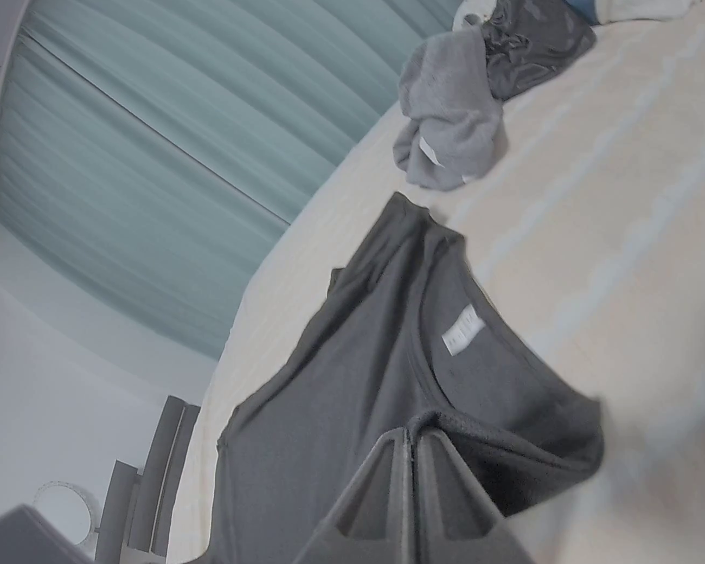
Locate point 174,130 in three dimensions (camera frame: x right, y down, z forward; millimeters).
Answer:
(-983, -795, 1309)

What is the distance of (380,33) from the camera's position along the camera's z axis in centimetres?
104.2

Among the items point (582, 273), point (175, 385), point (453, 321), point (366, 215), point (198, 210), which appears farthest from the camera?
point (175, 385)

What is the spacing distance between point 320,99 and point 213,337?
1953 mm

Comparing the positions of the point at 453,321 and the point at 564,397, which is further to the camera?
the point at 453,321

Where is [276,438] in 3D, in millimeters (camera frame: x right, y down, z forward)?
(-101, 194, 325)

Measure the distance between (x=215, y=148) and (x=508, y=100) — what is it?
1.51 m

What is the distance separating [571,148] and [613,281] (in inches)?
5.17

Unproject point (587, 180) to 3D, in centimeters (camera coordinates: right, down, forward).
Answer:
(15.8, -7.2, 14.4)

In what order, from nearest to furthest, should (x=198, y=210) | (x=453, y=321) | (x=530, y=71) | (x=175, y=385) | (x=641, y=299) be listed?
(x=641, y=299), (x=453, y=321), (x=530, y=71), (x=198, y=210), (x=175, y=385)

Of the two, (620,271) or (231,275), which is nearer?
(620,271)

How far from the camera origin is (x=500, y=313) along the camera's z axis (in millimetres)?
160

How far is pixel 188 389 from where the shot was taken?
7.136 ft

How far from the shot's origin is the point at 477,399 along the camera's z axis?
142 millimetres

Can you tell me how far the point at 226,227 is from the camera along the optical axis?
165.3 cm

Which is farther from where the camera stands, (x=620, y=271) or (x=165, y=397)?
(x=165, y=397)

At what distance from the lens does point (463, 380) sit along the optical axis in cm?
15.7

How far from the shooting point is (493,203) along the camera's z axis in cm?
21.8

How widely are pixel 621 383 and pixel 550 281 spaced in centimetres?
7.3

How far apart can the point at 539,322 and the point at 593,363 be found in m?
0.04

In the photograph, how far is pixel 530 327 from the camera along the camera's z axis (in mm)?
138

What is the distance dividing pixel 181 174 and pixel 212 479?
5.070 feet

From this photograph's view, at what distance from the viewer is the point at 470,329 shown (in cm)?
17.1
